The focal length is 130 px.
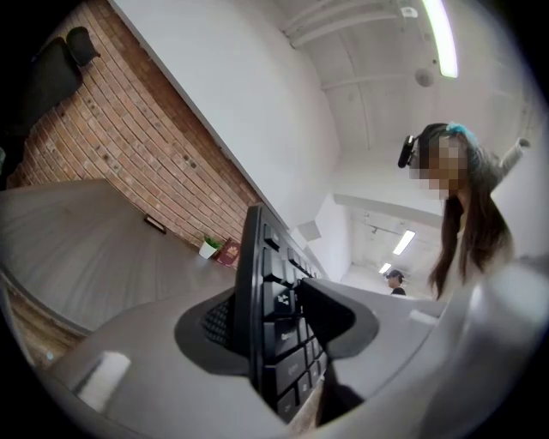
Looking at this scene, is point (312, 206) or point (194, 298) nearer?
point (194, 298)

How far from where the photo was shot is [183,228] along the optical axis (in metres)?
0.447

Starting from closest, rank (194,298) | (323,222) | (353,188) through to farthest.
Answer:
(194,298) < (353,188) < (323,222)

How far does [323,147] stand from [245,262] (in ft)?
2.402

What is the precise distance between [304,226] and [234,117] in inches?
27.52

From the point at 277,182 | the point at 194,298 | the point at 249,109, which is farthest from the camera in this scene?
the point at 277,182

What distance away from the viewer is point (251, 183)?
1.713 ft

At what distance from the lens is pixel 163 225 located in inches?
15.63

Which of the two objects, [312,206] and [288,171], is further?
[312,206]

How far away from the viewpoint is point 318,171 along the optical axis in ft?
2.229

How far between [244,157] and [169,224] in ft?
1.261

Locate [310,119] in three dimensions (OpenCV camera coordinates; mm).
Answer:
(163, -463, 509)

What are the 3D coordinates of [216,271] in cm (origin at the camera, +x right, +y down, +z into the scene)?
(-25.3, 22.8, 49.8)

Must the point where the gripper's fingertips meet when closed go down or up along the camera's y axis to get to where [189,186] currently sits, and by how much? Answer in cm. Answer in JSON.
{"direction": "up", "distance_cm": 16.5}

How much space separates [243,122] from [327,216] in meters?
0.795

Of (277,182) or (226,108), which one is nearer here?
(226,108)

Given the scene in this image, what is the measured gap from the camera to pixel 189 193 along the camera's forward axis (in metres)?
0.409

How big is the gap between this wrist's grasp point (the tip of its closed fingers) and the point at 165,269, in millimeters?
362

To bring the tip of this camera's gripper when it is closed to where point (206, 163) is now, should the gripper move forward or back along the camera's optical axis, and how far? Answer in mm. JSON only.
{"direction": "forward", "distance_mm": 288}

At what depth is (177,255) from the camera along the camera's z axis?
35.8 cm

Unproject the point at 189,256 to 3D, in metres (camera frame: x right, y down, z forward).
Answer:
(-0.320, 0.143, 0.413)

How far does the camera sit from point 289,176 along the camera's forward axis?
0.600m

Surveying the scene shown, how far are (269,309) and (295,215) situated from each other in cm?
68.6

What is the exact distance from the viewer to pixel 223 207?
1.655ft

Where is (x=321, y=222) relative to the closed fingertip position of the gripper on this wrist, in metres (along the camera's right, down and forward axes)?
(0.319, -0.021, 0.797)

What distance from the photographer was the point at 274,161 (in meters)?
0.526

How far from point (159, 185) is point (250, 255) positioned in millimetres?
471
